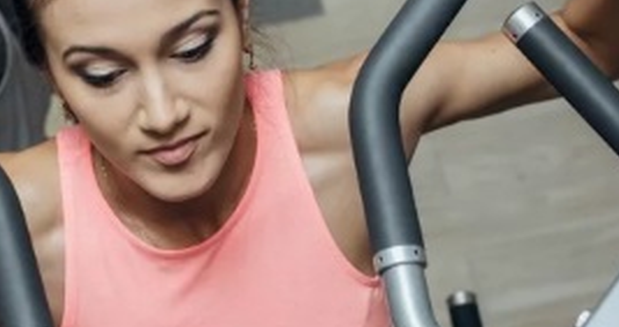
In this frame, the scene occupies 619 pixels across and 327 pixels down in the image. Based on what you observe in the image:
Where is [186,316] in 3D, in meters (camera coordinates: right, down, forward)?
(-0.11, 0.13, 1.26)

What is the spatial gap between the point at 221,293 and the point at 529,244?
1.35m

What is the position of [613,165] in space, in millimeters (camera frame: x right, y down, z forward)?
(523, 4, 2586)

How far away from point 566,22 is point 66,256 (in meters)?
0.47

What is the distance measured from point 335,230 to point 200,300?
5.2 inches

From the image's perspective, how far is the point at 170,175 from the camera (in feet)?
3.49

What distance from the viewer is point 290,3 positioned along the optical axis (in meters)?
2.78

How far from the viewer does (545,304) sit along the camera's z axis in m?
2.46

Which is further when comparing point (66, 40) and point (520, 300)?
point (520, 300)

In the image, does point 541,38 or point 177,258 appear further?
point 177,258

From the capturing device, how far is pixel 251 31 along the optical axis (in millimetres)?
1344

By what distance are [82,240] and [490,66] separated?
1.29 ft

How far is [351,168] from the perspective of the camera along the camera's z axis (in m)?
1.29

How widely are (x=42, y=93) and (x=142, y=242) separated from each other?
32.2 inches

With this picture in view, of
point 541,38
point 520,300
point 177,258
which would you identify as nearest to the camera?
point 541,38

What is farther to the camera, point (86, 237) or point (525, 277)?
point (525, 277)

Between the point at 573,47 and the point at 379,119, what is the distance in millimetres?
143

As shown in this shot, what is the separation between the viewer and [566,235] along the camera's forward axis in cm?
253

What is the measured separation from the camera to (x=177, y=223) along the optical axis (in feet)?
4.09

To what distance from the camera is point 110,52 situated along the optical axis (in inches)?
40.1

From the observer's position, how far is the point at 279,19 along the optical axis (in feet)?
9.03

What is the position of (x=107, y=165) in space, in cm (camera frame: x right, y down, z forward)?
(-17, 0, 125)

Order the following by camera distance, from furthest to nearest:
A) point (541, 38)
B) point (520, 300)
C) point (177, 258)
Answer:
point (520, 300), point (177, 258), point (541, 38)
